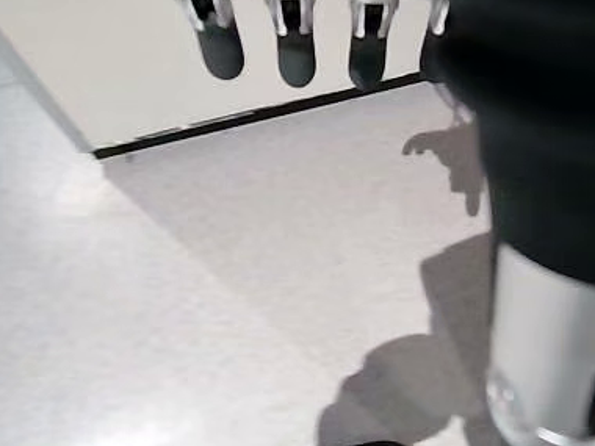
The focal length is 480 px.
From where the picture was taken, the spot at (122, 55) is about 0.47 m away.
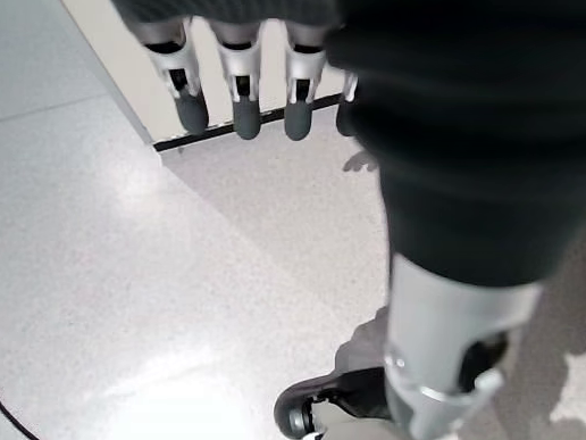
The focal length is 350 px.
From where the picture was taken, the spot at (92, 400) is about 0.42 m away.
